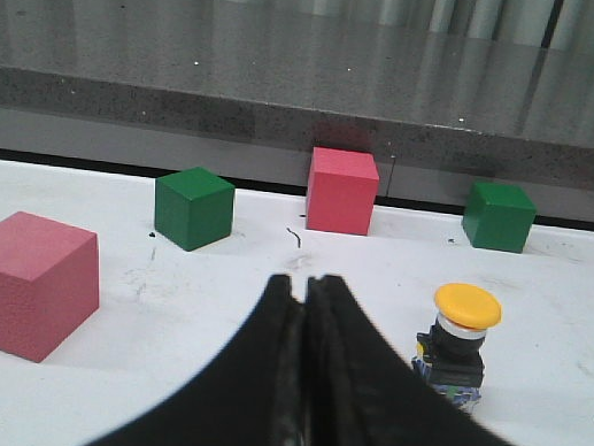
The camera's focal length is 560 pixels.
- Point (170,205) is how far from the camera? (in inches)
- 18.2in
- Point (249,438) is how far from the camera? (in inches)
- 2.5in
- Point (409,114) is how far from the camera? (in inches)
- 22.3in
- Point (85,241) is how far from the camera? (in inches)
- 14.0in
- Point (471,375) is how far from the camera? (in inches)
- 12.8in
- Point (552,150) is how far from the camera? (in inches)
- 21.8in
